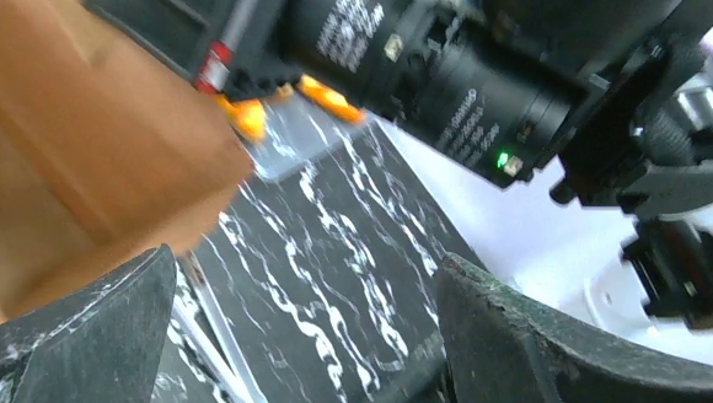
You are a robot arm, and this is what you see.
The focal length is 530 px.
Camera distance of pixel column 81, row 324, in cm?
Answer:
8.8 cm.
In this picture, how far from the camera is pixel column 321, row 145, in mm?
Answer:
814 mm.
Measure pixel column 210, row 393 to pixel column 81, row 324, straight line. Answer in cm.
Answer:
46.3 cm.
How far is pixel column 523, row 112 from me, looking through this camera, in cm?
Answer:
18.7 cm.
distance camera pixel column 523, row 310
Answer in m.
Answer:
0.100 m.
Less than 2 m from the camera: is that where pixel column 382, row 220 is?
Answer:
Yes.
